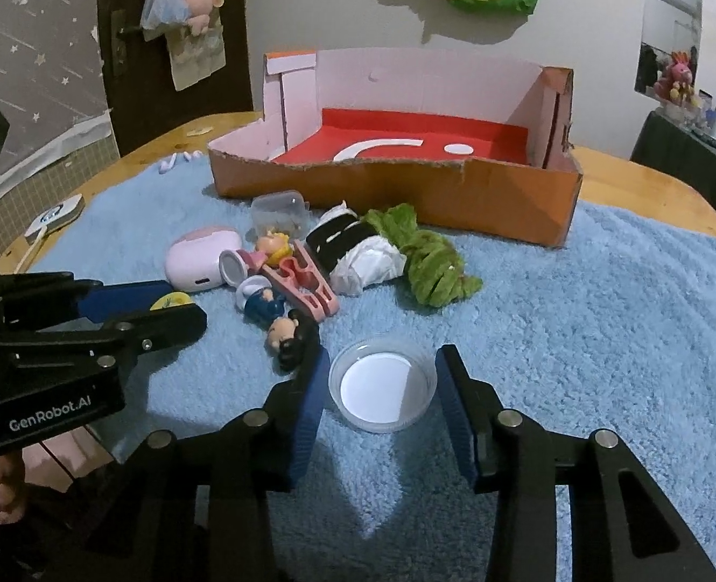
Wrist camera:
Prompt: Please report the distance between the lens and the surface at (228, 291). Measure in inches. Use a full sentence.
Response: In camera coordinates, the surface at (228, 291) has a depth of 7.0 inches.

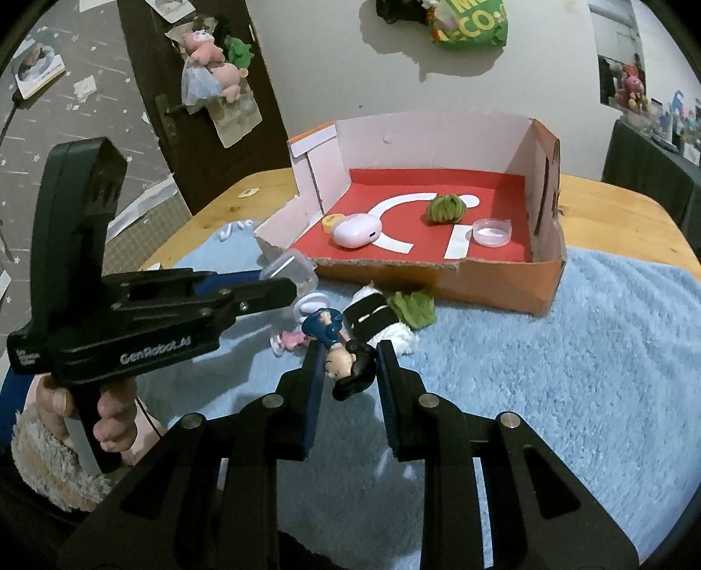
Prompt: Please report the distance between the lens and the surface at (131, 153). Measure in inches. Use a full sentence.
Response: In camera coordinates, the surface at (131, 153) has a depth of 27.7 inches.

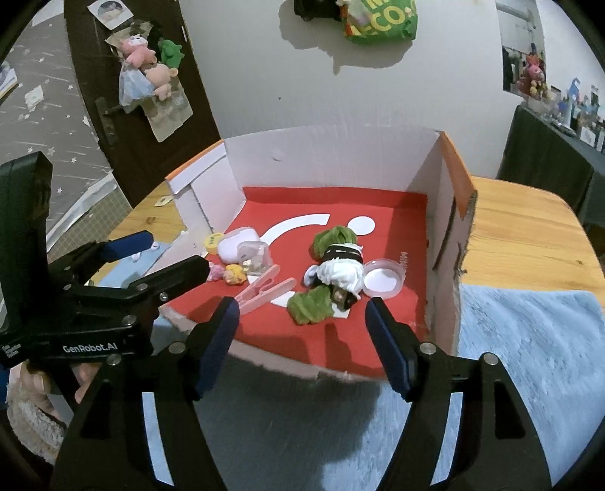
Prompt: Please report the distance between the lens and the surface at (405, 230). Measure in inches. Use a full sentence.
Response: In camera coordinates, the surface at (405, 230) has a depth of 9.5 inches.

